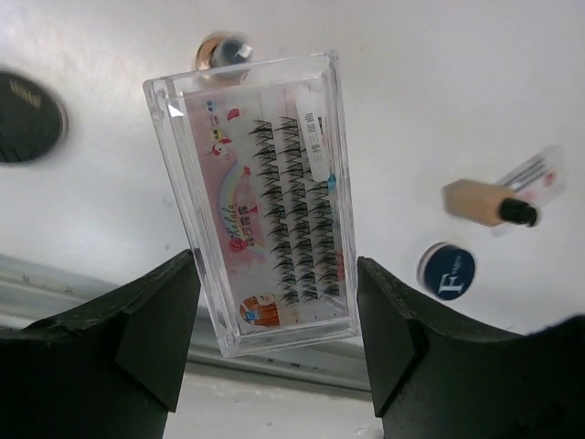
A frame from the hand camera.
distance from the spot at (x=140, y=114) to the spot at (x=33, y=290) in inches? 6.6
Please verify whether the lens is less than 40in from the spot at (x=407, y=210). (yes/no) Yes
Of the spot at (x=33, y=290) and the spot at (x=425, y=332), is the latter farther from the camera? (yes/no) No
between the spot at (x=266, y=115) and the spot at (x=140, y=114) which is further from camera spot at (x=140, y=114)
